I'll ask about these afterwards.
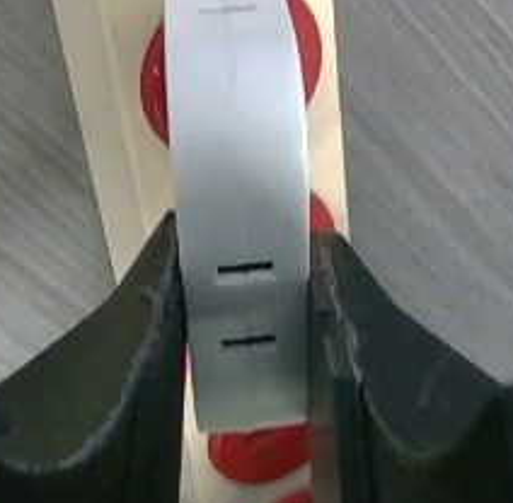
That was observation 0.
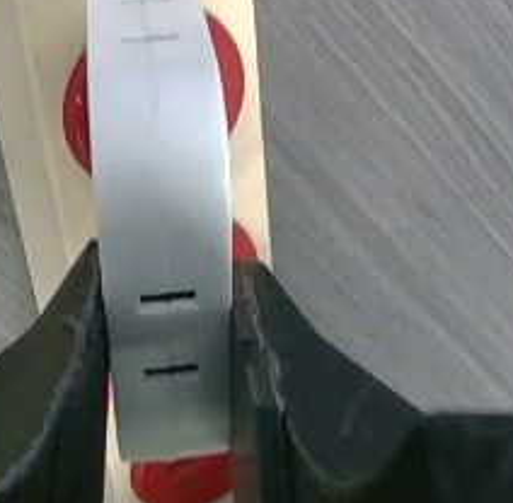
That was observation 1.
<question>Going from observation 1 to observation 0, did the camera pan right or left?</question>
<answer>left</answer>
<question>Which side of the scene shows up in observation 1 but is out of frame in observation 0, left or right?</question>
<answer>right</answer>
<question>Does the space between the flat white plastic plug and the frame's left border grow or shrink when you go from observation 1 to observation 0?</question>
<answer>grow</answer>
